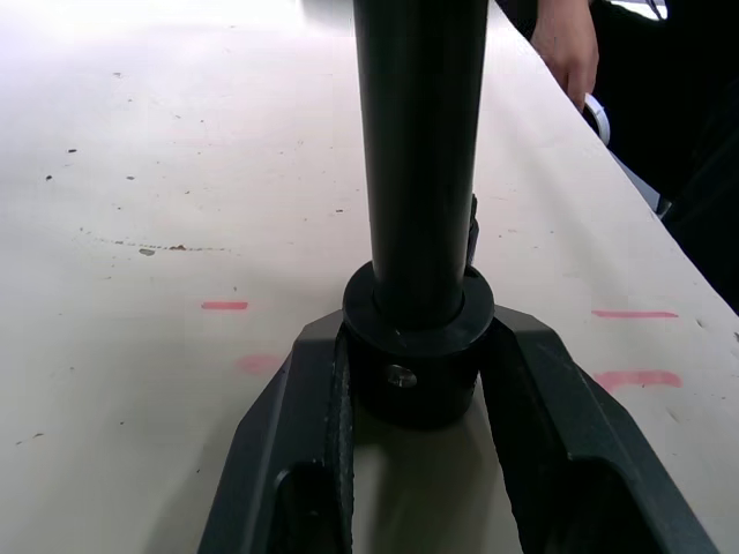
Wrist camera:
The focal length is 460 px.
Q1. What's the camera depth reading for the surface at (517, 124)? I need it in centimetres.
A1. approx. 18.8 cm

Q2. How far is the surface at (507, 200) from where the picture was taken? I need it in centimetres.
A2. approx. 15.0 cm

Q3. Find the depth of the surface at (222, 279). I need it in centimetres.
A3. approx. 11.8 cm

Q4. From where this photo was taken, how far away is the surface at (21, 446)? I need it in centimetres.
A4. approx. 8.7 cm

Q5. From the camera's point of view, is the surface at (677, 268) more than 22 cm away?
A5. no

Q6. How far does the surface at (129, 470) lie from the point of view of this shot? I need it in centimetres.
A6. approx. 8.4 cm

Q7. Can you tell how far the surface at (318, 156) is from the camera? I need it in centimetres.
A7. approx. 15.9 cm

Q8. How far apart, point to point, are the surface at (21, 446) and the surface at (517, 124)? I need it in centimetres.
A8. approx. 19.2 cm

